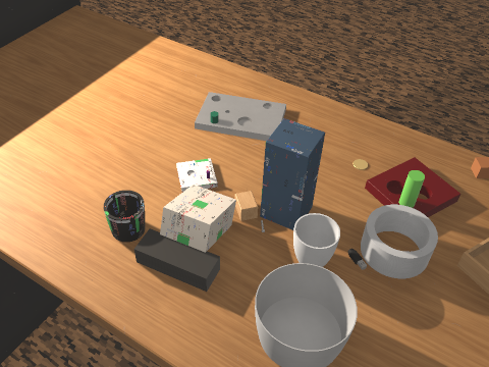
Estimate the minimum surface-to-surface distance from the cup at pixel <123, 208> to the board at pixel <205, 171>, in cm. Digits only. 8.4
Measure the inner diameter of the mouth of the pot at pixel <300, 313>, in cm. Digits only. 12.1
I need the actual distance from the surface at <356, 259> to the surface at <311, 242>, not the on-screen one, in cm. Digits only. 6.8
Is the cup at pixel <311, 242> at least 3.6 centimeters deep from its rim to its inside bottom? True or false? true
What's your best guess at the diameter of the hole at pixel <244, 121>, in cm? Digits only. 2.7
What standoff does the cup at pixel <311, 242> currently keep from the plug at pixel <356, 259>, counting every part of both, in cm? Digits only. 2.9
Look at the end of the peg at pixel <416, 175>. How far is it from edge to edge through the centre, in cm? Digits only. 2.4
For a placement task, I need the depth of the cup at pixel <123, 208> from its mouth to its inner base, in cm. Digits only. 5.1
